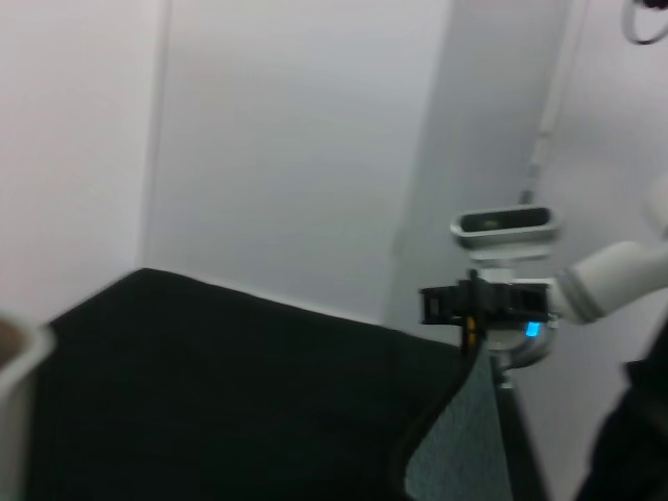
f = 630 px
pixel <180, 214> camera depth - 98 cm
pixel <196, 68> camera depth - 94 cm
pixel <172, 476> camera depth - 58 cm
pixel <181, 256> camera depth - 99 cm
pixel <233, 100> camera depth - 94 cm
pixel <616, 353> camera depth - 102 cm
